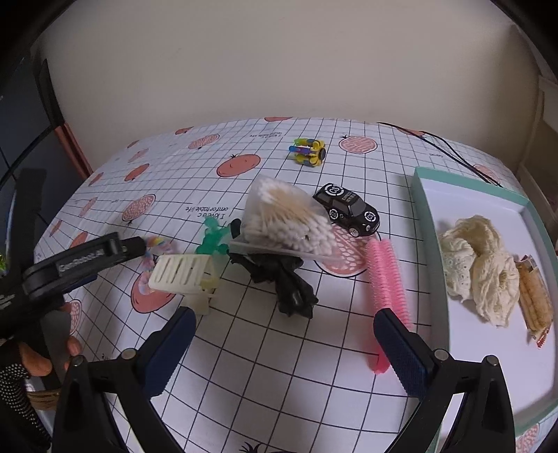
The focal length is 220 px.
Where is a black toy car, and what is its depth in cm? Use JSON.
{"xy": [348, 208], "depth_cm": 18.9}
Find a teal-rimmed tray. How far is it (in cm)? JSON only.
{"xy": [423, 194], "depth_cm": 18.1}
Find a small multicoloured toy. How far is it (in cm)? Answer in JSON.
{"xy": [309, 151], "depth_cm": 25.6}
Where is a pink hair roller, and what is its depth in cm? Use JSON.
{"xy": [385, 278], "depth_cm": 14.3}
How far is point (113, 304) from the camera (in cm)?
18.7
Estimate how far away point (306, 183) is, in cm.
25.9
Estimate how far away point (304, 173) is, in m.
0.275
